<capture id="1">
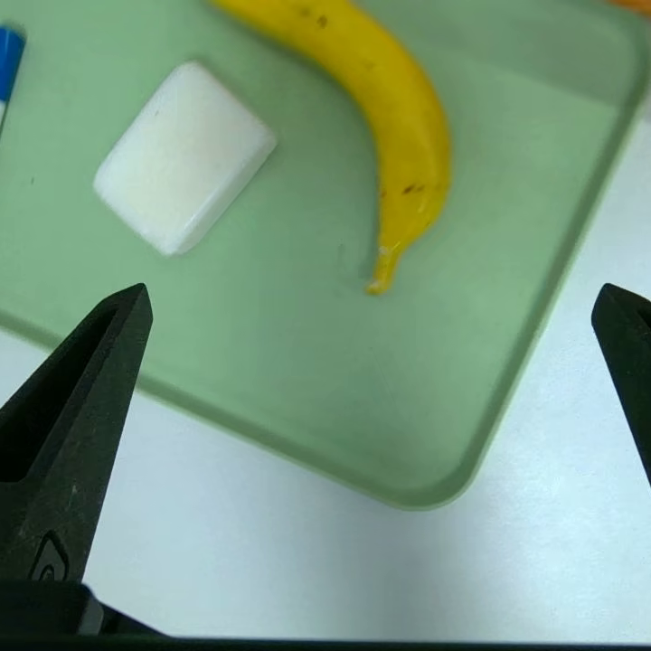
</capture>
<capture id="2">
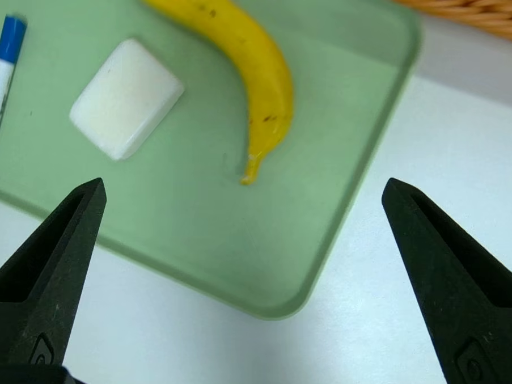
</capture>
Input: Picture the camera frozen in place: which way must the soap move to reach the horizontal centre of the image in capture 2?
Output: Right
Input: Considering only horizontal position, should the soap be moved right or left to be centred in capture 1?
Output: Right
